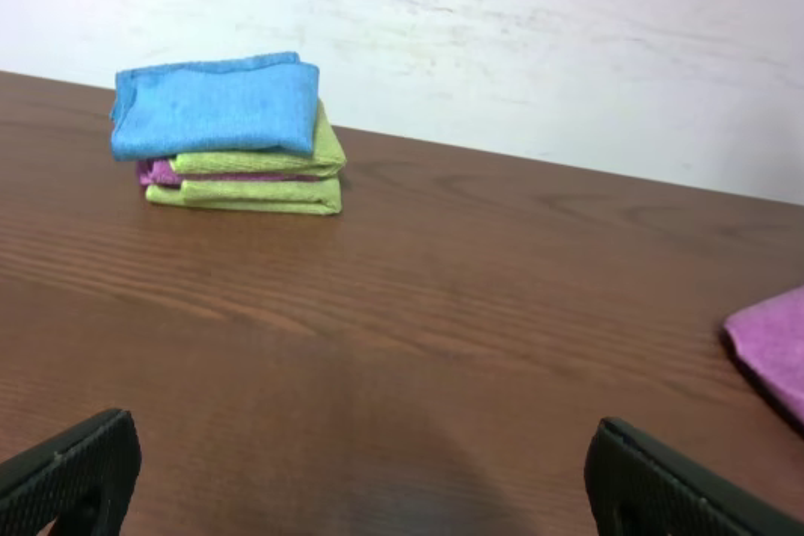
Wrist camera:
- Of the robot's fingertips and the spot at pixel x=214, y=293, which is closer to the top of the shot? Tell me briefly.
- The spot at pixel x=214, y=293 is nearer the top of the shot than the robot's fingertips.
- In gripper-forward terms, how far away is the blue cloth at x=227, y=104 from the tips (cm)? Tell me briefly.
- Approximately 35.4 centimetres.
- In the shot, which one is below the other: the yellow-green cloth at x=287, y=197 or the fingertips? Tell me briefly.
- In the shot, the fingertips are below the yellow-green cloth at x=287, y=197.
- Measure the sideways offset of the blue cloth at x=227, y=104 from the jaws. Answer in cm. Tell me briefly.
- 11.1 centimetres to the left.
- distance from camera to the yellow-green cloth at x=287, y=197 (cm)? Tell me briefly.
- I'd say 42.9 centimetres.
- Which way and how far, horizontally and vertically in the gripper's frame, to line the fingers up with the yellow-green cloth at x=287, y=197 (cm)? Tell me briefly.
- Go 6.3 centimetres to the left and 6.3 centimetres down.
